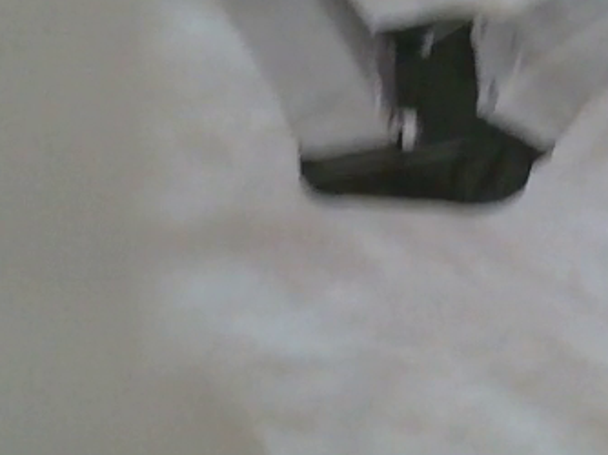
point (312, 2) camera distance (centimetres): 22
depth at point (421, 162) (centimetres): 22
point (275, 306) distance from lens (centimetres): 21
viewer distance to point (514, 20) (centimetres): 23
